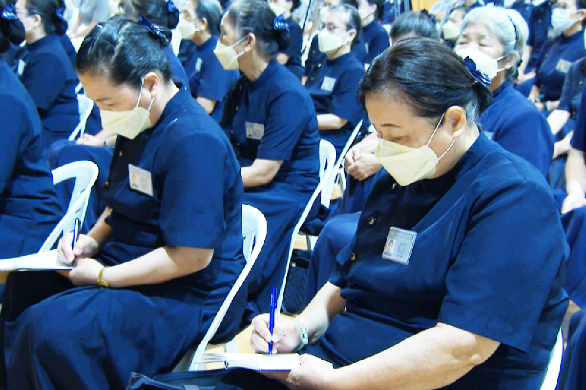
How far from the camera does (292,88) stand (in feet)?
8.91

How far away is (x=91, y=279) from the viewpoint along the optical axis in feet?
5.59

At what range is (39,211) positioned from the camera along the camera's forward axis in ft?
7.47

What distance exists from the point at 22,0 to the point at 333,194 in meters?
2.17

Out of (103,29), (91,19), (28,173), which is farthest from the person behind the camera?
(91,19)

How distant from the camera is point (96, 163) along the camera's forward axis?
10.4 ft

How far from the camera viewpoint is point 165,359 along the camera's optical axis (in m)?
1.63

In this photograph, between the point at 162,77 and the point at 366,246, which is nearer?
the point at 366,246

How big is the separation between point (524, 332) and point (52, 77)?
3119 millimetres

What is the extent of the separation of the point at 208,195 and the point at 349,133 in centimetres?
221

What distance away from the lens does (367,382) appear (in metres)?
1.18

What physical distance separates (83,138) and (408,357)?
2778 millimetres

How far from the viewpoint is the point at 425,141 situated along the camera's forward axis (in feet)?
4.18

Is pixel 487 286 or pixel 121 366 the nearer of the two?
pixel 487 286

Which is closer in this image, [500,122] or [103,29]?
[103,29]

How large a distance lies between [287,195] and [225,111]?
1.76 feet

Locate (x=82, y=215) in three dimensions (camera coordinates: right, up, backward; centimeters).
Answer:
(-78, -8, -235)

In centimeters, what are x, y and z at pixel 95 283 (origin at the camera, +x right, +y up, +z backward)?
(-53, -24, -171)

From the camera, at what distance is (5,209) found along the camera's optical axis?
87.0 inches

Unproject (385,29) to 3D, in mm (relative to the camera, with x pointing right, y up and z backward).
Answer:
(940, 1687, -6449)

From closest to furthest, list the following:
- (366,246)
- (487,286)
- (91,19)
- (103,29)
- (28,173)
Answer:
(487,286), (366,246), (103,29), (28,173), (91,19)

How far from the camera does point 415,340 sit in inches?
46.0

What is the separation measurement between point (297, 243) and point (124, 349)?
1.99 m
